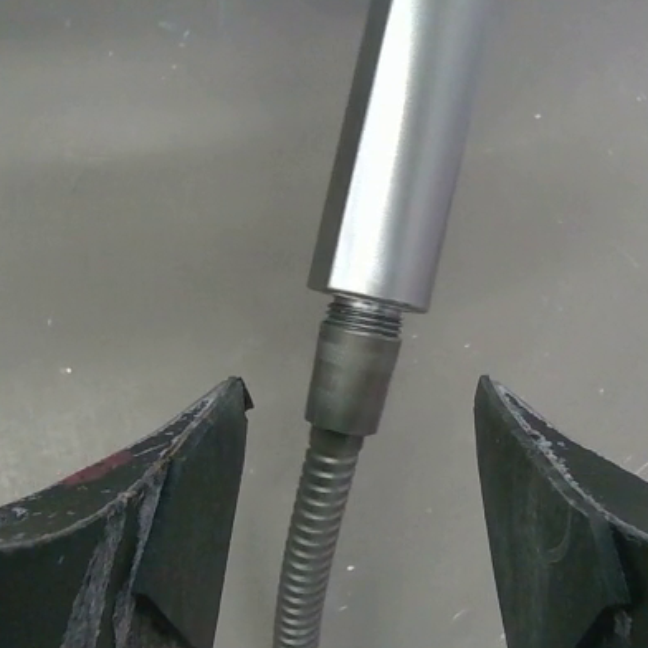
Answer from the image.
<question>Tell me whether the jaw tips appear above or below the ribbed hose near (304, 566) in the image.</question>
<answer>In the image, the jaw tips are above the ribbed hose near (304, 566).</answer>
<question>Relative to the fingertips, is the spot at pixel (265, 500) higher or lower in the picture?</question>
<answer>The spot at pixel (265, 500) is lower in the picture.</answer>
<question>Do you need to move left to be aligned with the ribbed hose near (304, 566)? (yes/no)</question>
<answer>yes</answer>
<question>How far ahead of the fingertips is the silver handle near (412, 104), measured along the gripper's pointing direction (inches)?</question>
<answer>It's 2.4 inches.</answer>
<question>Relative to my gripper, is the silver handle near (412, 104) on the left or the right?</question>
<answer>Confirmed: right.</answer>
